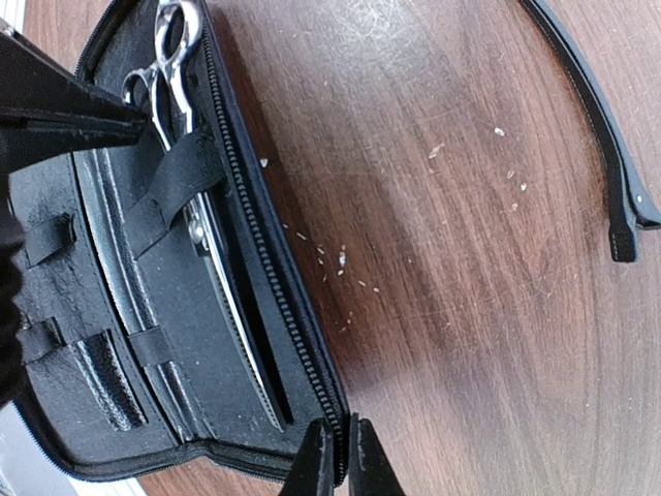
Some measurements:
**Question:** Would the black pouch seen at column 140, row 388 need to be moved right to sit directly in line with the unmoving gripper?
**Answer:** Yes

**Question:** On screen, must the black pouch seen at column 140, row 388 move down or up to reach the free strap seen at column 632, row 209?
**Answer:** Up

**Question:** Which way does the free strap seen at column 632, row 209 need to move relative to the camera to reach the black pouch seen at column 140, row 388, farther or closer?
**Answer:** Farther

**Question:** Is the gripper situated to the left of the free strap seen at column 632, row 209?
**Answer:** Yes

